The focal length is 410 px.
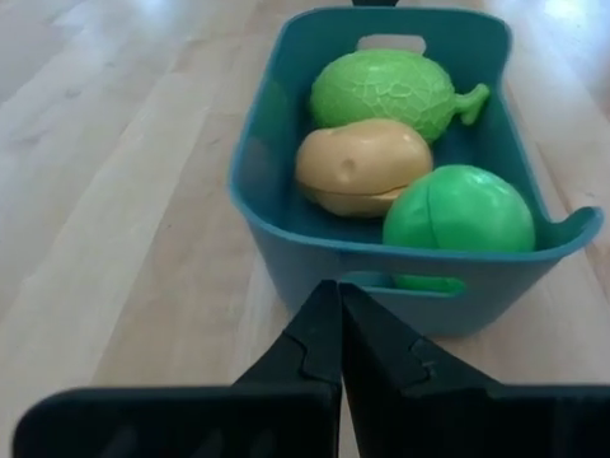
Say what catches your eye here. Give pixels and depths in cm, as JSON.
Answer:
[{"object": "stem", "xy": [470, 104], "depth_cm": 19.5}]

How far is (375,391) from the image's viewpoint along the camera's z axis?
0.071m

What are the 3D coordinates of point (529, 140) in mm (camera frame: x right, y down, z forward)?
(125, -49, 228)

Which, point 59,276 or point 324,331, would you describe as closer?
point 324,331

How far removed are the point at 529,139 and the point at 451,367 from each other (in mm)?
206

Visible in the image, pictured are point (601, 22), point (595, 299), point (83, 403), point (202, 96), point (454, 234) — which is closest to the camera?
point (83, 403)

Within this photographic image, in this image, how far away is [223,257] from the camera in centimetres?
17.8

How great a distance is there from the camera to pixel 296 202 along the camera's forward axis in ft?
0.643

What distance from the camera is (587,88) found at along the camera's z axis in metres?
0.262

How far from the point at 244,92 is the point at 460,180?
18.1 centimetres

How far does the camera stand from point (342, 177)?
16.8 centimetres

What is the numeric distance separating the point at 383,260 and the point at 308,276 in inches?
0.98

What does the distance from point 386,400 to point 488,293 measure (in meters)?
0.064

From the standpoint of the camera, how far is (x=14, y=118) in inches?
10.16

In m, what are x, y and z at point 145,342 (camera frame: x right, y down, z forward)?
(-0.059, 0.042, 0.152)

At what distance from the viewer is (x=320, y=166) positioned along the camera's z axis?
0.173 m

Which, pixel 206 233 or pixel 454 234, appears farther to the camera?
pixel 206 233

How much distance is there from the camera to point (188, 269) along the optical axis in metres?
0.174
